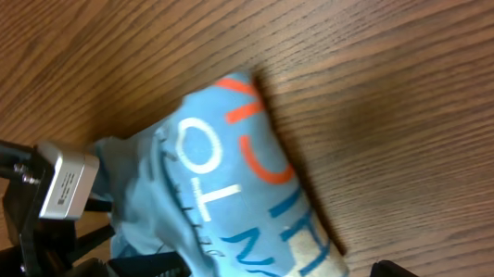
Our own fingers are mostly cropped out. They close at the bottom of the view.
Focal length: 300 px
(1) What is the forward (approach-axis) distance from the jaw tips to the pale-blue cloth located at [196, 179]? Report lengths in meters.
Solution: 0.145 meters.
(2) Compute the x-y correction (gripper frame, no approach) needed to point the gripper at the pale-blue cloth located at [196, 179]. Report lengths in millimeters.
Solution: Left: 34 millimeters, down: 40 millimeters.
